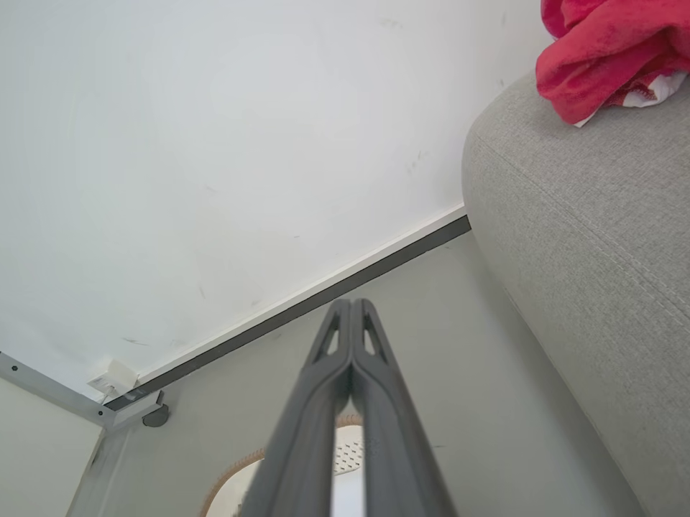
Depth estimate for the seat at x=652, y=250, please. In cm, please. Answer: 18.7
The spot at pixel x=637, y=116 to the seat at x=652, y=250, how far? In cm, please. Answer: 10.9
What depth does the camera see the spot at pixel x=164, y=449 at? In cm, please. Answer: 81.8
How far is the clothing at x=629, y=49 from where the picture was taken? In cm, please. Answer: 21.7
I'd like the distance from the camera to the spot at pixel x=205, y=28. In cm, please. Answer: 54.9
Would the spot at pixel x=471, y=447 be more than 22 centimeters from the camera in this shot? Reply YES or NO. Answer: YES
